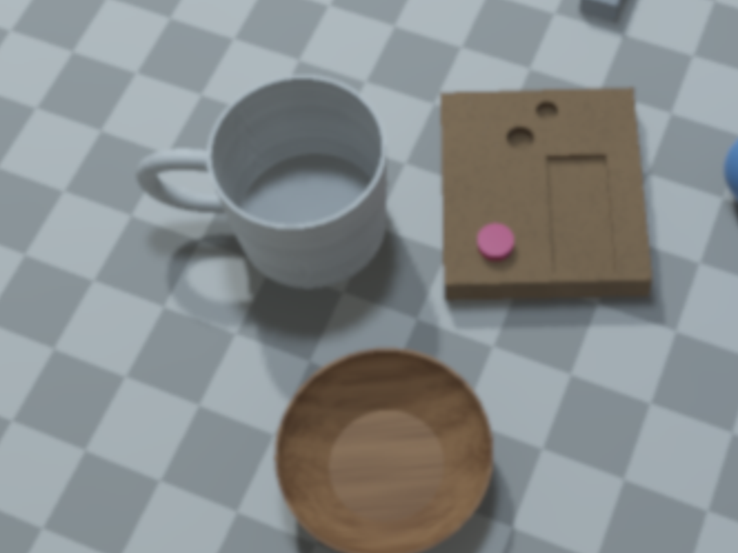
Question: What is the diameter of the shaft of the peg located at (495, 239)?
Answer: 1.7 centimetres

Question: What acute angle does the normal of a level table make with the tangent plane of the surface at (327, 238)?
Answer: 2 degrees

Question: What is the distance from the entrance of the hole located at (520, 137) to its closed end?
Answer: 0.7 centimetres

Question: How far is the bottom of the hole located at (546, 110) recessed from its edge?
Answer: 0.6 centimetres

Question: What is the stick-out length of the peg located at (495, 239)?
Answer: 0.6 centimetres

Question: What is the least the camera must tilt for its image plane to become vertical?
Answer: 64 degrees

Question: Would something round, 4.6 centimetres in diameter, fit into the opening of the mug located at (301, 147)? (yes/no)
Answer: yes

